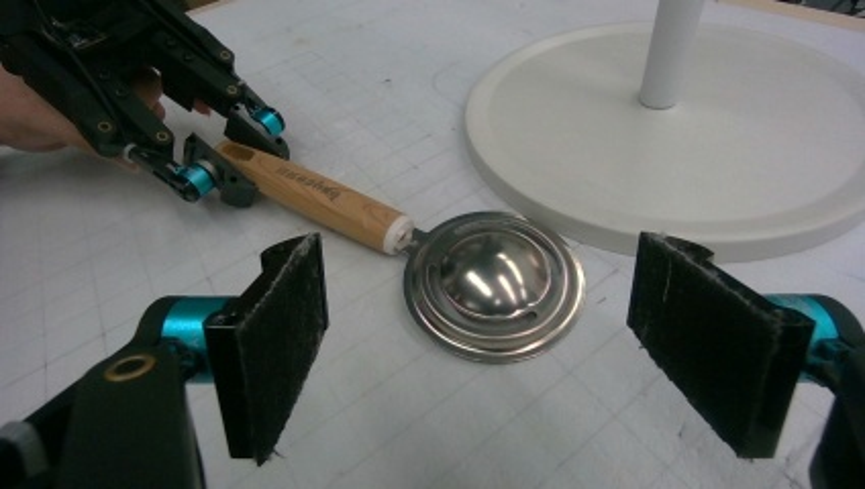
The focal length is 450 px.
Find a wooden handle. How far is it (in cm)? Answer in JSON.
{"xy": [304, 190], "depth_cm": 21.2}
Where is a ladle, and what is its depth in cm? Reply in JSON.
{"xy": [494, 282], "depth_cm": 17.8}
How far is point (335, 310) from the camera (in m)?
0.187
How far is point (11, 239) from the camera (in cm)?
25.0
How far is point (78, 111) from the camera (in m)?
0.186
